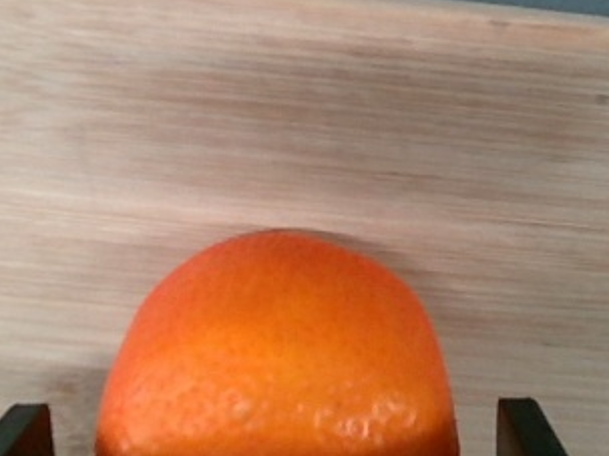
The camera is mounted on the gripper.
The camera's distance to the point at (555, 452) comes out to 0.13 metres.
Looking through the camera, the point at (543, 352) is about 0.18 metres away.
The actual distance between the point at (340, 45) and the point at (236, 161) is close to 0.03 metres.
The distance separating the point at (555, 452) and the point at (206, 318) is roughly 0.06 metres.
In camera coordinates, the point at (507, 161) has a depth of 0.16 metres.
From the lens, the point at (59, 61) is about 0.16 metres away.
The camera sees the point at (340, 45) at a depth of 0.16 metres.
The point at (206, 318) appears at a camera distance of 0.14 metres.
